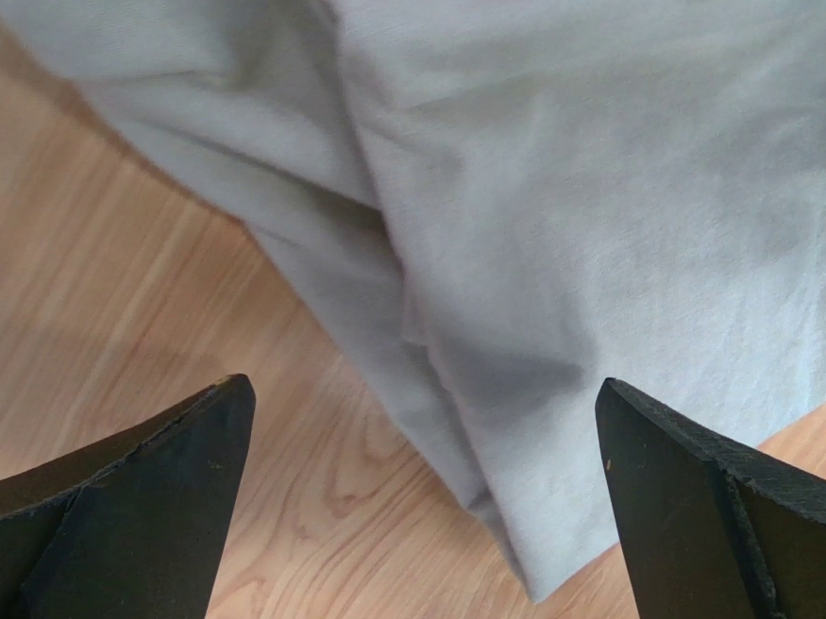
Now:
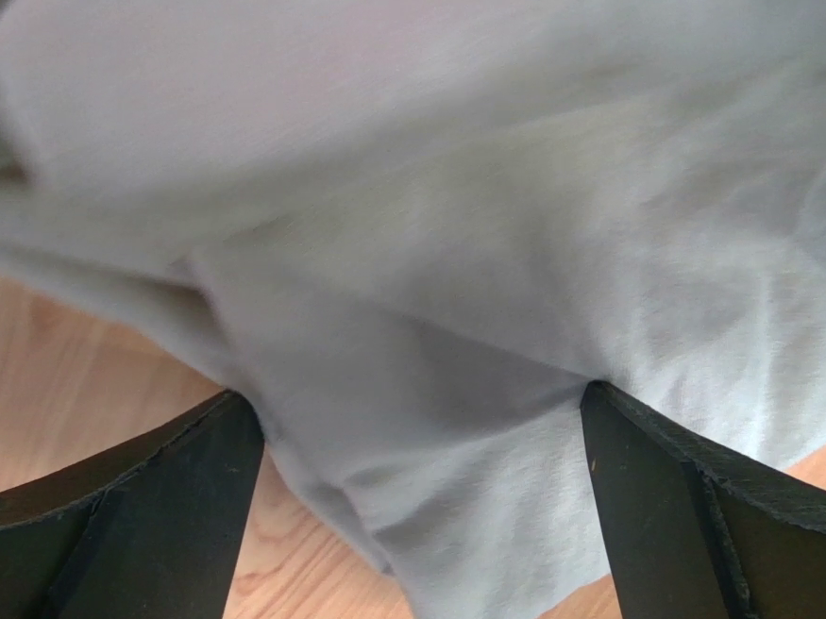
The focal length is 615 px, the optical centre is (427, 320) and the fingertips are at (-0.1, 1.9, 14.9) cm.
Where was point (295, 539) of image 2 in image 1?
[394, 463]
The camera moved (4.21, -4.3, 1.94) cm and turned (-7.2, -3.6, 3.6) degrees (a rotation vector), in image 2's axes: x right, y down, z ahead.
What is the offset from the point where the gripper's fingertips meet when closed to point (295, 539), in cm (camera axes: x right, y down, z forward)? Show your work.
In image 1: (394, 463)
Lens distortion: small
Corrected for the turn = (394, 463) rotated by (7.2, 3.6, -3.6) degrees = (439, 384)
Parallax in y = 384 - 539 = -155 px
Pixels from centre = 384 - 320 = 64 px
Depth = (focal length * move down - pixels from centre * move ahead) / parallax = (615 * (-4.3) - 64 * 1.94) / (-155) = (-2644.5 - 124.16) / (-155) = -2768.66 / (-155) = 17.9 cm
Right of the camera = (x - centre x) * depth / focal length = (295 - 427) * 17.9 / 615 = -3.8 cm
Down from the camera = (y - centre y) * depth / focal length = (539 - 320) * 17.9 / 615 = 6.4 cm
Offset = (right, down, depth) - fingertips = (-3.8, 6.4, 17.9) - (-0.1, 1.9, 14.9) = (-3.7, 4.5, 3.0) cm
If I closed now, would that point be between the fingertips? no
